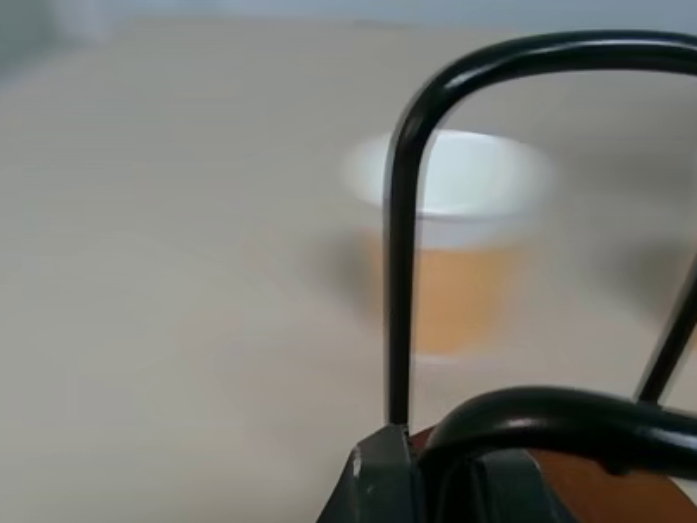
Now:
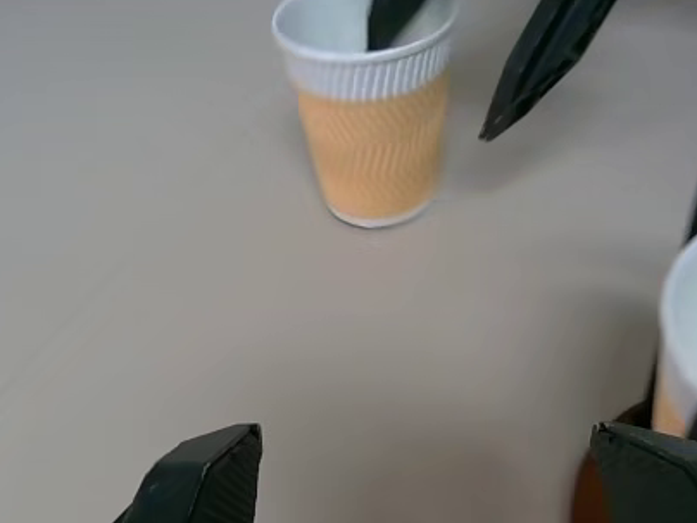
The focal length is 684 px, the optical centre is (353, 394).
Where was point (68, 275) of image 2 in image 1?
[113, 411]
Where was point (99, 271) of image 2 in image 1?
[150, 408]
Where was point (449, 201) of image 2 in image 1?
[503, 338]
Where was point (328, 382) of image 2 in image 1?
hidden
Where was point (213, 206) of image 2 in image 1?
[263, 340]
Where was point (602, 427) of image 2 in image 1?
on the gripper
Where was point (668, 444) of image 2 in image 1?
on the gripper
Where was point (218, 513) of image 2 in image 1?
on the gripper
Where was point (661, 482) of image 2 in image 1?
on the gripper
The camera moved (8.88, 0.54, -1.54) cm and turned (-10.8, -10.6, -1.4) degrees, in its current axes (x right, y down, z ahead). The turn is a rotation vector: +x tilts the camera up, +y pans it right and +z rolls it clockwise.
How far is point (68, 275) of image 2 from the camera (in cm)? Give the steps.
Same point in image 1: (113, 411)
Lens distortion: small
Without the rotation = (113, 411) rotated by (10.8, 10.6, 1.4) degrees = (247, 279)
Shift in x = 247 − 68 = 179 px
Pixels from centre = 247 − 353 = -106 px
Depth = (focal length × move right − pixels from centre × move ahead) / shift = (684 × 8.88 − (-106) × (-1.54)) / 179 = (6073.92 − 163.24) / 179 = 5910.68 / 179 = 33.0 cm
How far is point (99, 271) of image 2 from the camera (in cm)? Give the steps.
Same point in image 1: (150, 408)
Lens distortion: small
Without the rotation = (150, 408) rotated by (10.8, 10.6, 1.4) degrees = (282, 276)
Shift in x = 282 − 99 = 183 px
Pixels from centre = 282 − 353 = -71 px
Depth = (focal length × move right − pixels from centre × move ahead) / shift = (684 × 8.88 − (-71) × (-1.54)) / 183 = (6073.92 − 109.34) / 183 = 5964.58 / 183 = 32.6 cm
